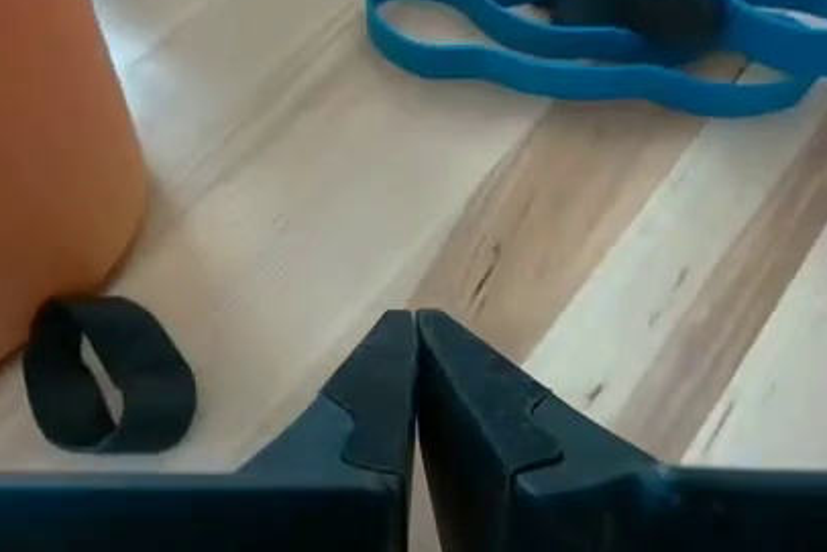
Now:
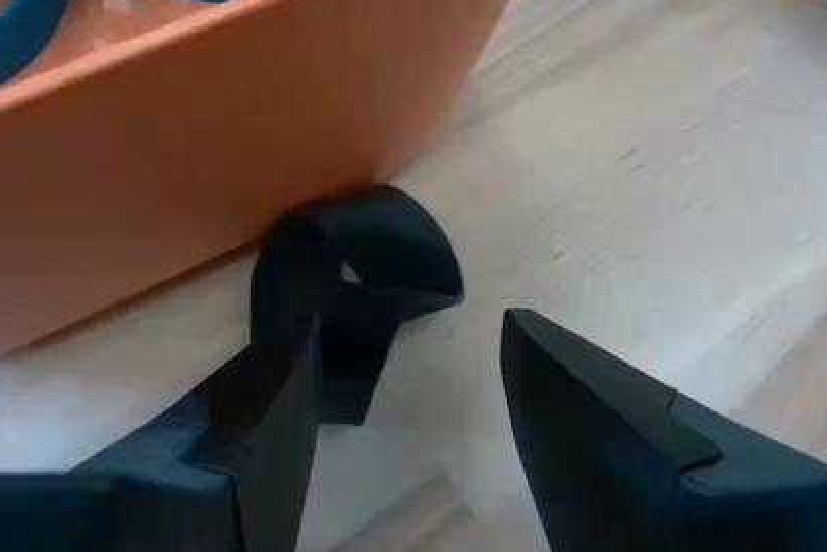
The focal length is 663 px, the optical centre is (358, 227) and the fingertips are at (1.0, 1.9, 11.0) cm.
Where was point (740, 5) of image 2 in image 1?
[349, 94]
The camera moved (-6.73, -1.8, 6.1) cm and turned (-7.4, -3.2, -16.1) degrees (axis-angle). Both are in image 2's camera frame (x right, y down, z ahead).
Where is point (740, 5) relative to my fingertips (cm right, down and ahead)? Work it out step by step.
Match in image 1: (349, 94)
Lens distortion: small
Without the rotation = (349, 94) rotated by (7.4, 3.2, 16.1) degrees = (437, 11)
Disparity in x = 437 - 740 = -303 px
Pixels from centre = 437 - 358 = 79 px
Depth = (focal length * move right - pixels from centre * move ahead) / disparity = (663 * (-6.73) - 79 * 6.1) / (-303) = (-4461.99 - 481.9) / (-303) = -4943.89 / (-303) = 16.3 cm
Right of the camera = (x - centre x) * depth / focal length = (740 - 358) * 16.3 / 663 = 9.4 cm
Down from the camera = (y - centre y) * depth / focal length = (5 - 227) * 16.3 / 663 = -5.5 cm
Offset = (right, down, depth) - fingertips = (9.4, -5.5, 16.3) - (1.0, 1.9, 11.0) = (8.4, -7.4, 5.3) cm
Between the fingers? no
